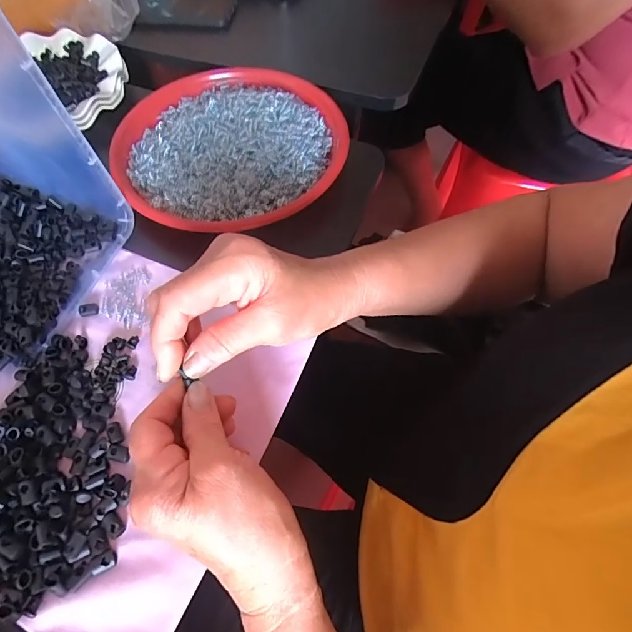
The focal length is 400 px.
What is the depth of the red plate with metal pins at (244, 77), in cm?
41.7
